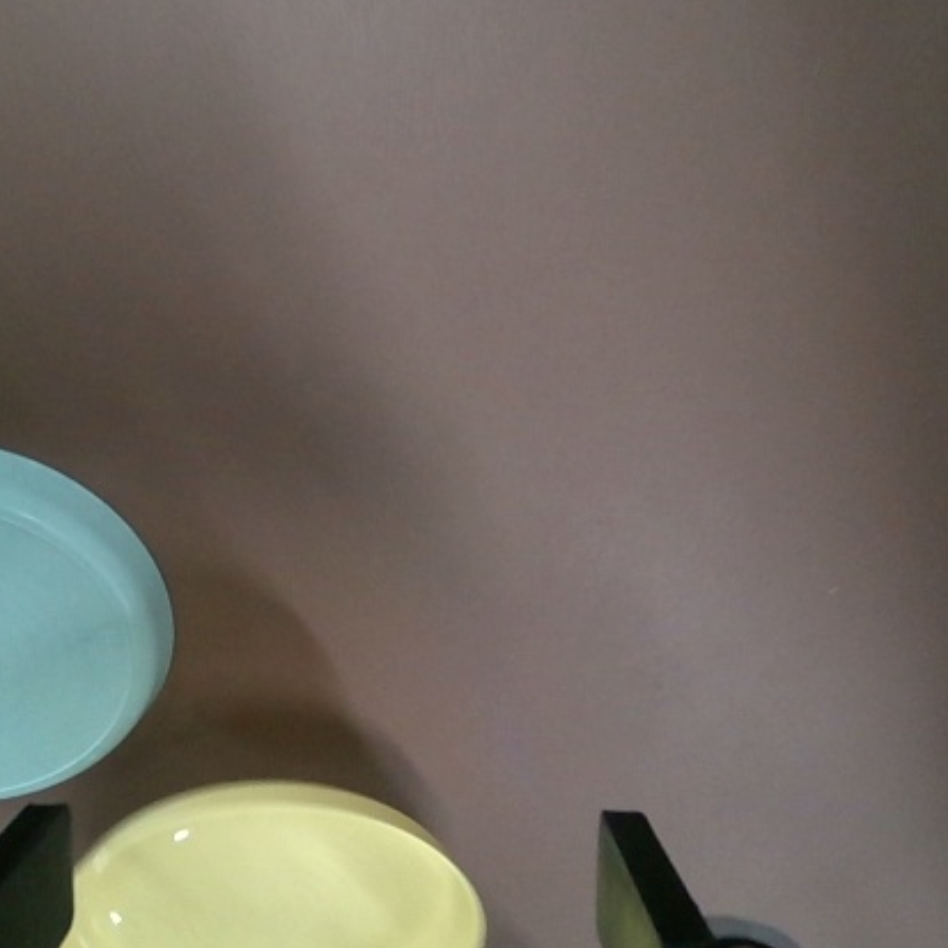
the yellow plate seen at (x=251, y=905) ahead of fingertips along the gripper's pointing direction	22 centimeters.
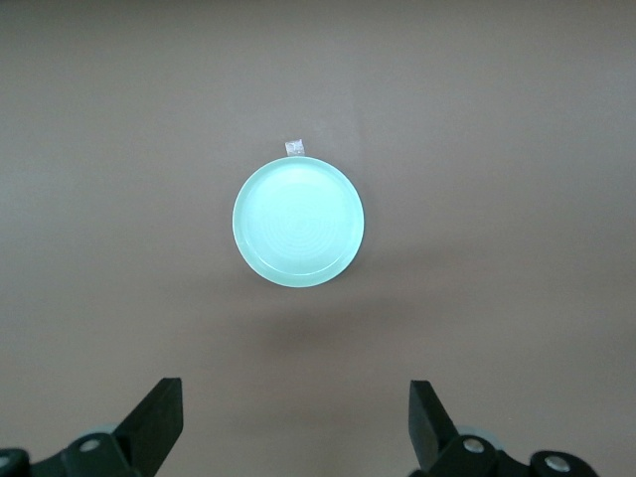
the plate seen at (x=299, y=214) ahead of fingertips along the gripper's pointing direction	40 centimeters.
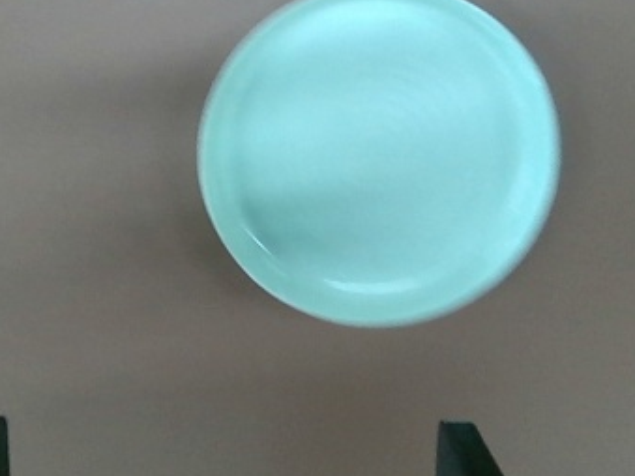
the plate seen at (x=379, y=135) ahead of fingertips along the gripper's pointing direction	23 centimeters.
